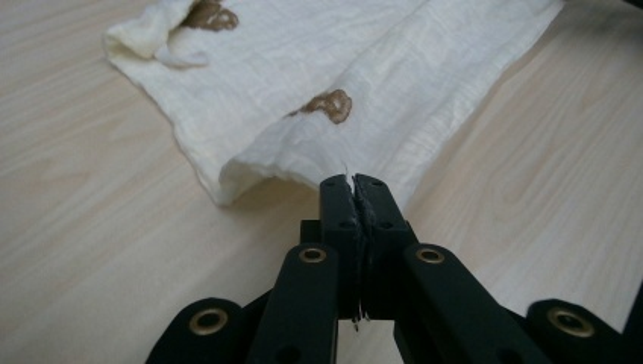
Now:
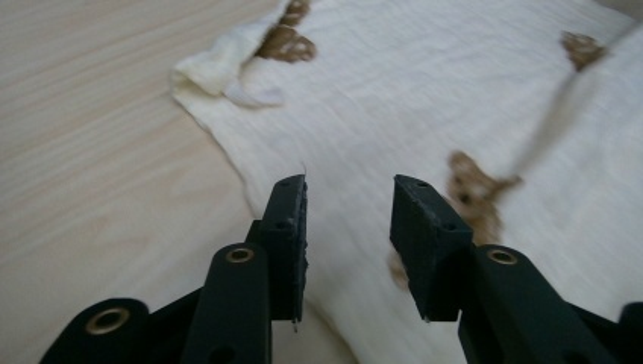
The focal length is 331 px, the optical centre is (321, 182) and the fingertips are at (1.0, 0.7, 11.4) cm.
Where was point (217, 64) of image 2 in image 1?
[146, 30]
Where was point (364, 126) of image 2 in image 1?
[277, 79]
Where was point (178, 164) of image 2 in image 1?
[115, 115]
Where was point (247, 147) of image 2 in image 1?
[175, 98]
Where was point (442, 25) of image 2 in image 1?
out of view
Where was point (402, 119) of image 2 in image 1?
[309, 72]
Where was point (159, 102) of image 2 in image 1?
[96, 66]
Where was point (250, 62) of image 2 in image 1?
[179, 31]
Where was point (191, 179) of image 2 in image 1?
[127, 127]
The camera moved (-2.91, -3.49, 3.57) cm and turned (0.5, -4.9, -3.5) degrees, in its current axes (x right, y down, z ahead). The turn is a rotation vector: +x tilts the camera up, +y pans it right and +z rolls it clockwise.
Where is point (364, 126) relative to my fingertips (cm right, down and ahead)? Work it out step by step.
In image 1: (277, 79)
Lens distortion: small
With the camera's turn undone = (277, 79) rotated by (-0.5, 4.9, 3.5) degrees = (312, 81)
Disparity in x = 312 − 364 = -52 px
Pixels from centre = 312 − 321 = -9 px
Depth = (focal length × move right − pixels from centre × move ahead) ÷ disparity = (331 × (-2.91) − (-9) × 3.57) ÷ (-52) = (-963.21 − (-32.13)) ÷ (-52) = -931.08 ÷ (-52) = 17.9 cm
Right of the camera = (x − centre x) × depth ÷ focal length = (364 − 321) × 17.9 ÷ 331 = 2.3 cm
Down from the camera = (y − centre y) × depth ÷ focal length = (126 − 182) × 17.9 ÷ 331 = -3.0 cm
Offset = (right, down, depth) − fingertips = (2.3, -3.0, 17.9) − (1.0, 0.7, 11.4) = (1.3, -3.7, 6.5) cm
Between the fingers? no
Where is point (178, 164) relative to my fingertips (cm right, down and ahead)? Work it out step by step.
In image 1: (115, 115)
Lens distortion: small
With the camera's turn undone = (115, 115) rotated by (-0.5, 4.9, 3.5) degrees = (157, 110)
Disparity in y = 110 − 164 = -54 px
Pixels from centre = 110 − 182 = -72 px
Depth = (focal length × move down − pixels from centre × move ahead) ÷ disparity = (331 × (-3.49) − (-72) × 3.57) ÷ (-54) = (-1155.19 − (-257.04)) ÷ (-54) = -898.15 ÷ (-54) = 16.6 cm
Right of the camera = (x − centre x) × depth ÷ focal length = (178 − 321) × 16.6 ÷ 331 = -7.2 cm
Down from the camera = (y − centre y) × depth ÷ focal length = (164 − 182) × 16.6 ÷ 331 = -0.9 cm
Offset = (right, down, depth) − fingertips = (-7.2, -0.9, 16.6) − (1.0, 0.7, 11.4) = (-8.2, -1.6, 5.2) cm
Between the fingers? no
